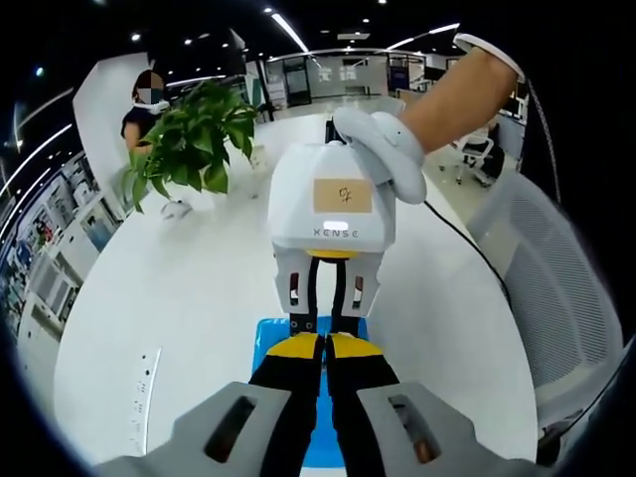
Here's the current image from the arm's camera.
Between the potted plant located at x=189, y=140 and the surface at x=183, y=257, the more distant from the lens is the surface at x=183, y=257.
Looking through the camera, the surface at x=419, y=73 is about 139.1 inches away.
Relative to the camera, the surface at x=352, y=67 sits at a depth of 170.1 inches.
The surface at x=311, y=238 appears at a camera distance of 3.6 inches.
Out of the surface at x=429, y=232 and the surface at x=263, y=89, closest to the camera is the surface at x=429, y=232.
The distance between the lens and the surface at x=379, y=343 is 9.4 inches.
